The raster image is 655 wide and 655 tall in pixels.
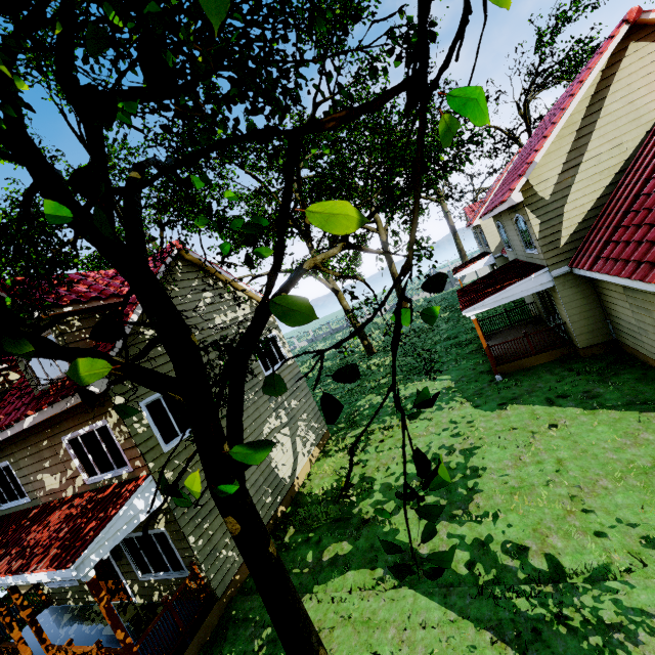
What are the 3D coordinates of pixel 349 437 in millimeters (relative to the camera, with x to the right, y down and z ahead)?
(953, 4766, 14188)

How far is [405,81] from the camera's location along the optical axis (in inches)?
34.7

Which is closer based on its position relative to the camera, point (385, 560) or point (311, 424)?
point (385, 560)

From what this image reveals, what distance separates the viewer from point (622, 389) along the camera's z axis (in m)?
9.31

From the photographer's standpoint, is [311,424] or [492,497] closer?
[492,497]

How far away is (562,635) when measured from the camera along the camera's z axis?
15.6 feet

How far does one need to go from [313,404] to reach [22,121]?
12.8 metres

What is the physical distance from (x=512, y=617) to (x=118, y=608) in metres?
10.3

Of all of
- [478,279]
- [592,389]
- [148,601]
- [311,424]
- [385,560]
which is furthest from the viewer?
[478,279]

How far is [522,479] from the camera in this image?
7.84 meters

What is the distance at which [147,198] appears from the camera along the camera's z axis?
2691 cm

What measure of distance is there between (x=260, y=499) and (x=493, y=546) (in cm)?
660

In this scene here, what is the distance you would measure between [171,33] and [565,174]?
1241 cm

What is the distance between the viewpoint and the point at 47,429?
8.62m

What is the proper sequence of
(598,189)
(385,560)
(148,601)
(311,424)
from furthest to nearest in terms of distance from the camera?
(311,424), (598,189), (148,601), (385,560)

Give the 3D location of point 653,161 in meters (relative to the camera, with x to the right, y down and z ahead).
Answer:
(8.83, -4.50, 8.87)

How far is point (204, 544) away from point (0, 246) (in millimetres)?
7631

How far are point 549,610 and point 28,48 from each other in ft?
29.3

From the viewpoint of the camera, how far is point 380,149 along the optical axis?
28.2m

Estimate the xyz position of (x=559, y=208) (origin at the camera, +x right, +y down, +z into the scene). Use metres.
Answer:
(7.86, -4.04, 11.10)

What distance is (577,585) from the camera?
5.25 meters

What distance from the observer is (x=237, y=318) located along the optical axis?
1246 centimetres
